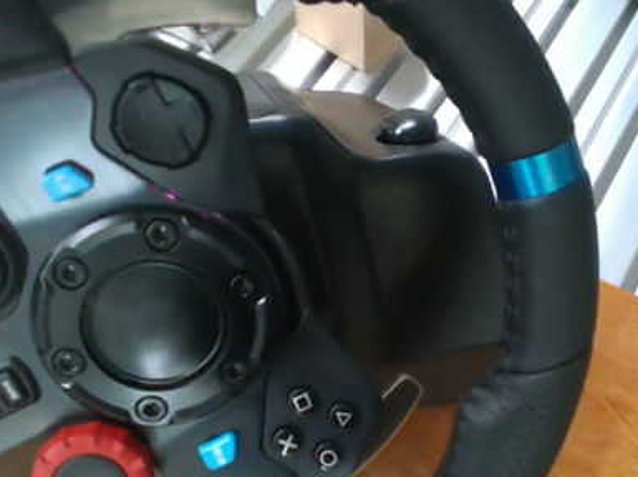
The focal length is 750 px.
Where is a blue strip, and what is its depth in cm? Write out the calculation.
Location: (542, 171)
Edges: (498, 187), (578, 161)
Apparent span = sqrt((578 - 498)**2 + (187 - 161)**2) = 84 px
Physical span ~ 2.2 cm
Distance from the camera = focal length * physical span / apparent span = 750 * 2.2 / 84 = 19.6 cm
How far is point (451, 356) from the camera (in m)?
0.33
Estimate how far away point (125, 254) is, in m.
0.21
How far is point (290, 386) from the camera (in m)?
0.24
